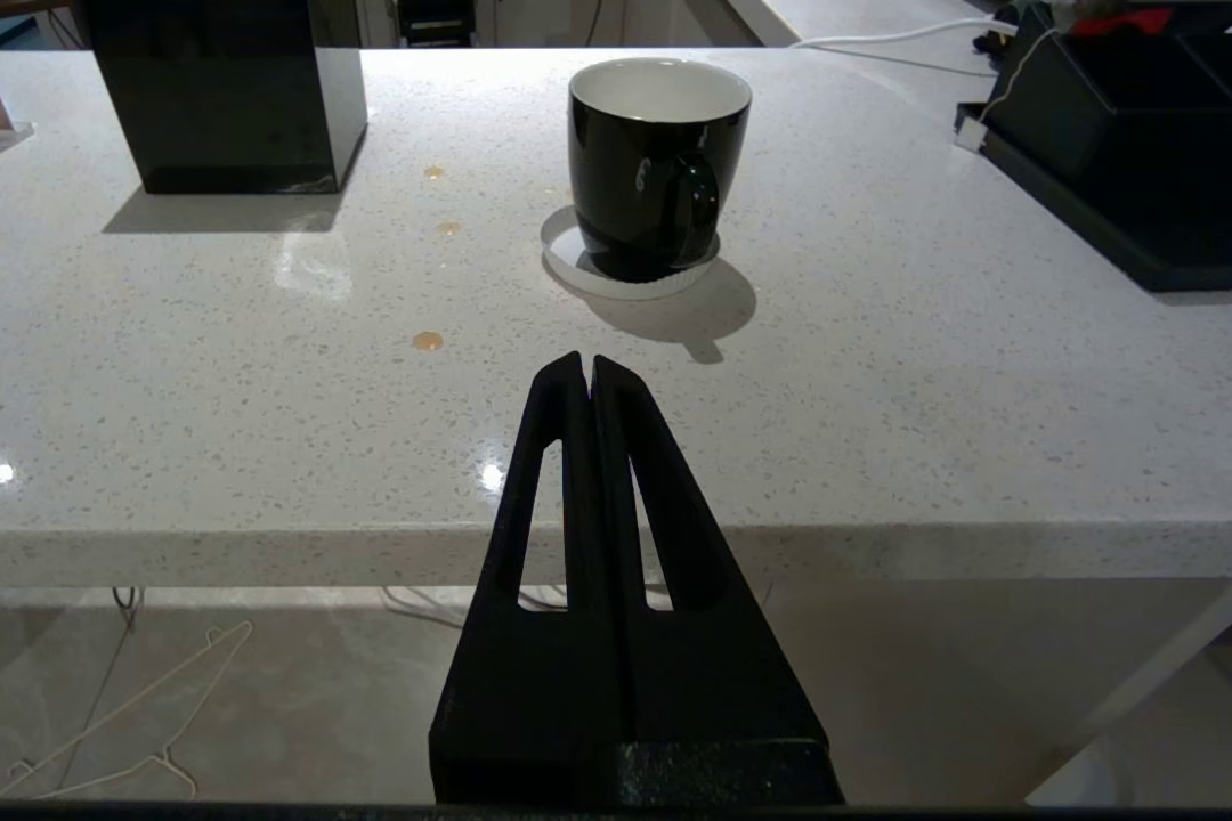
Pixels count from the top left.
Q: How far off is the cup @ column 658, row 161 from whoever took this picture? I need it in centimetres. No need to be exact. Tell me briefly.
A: Looking through the camera, the cup @ column 658, row 161 is about 35 centimetres away.
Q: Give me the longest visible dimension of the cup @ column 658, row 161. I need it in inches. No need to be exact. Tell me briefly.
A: The real-world length of the cup @ column 658, row 161 comes to approximately 5 inches.
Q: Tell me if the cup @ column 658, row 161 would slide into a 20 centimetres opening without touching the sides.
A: yep
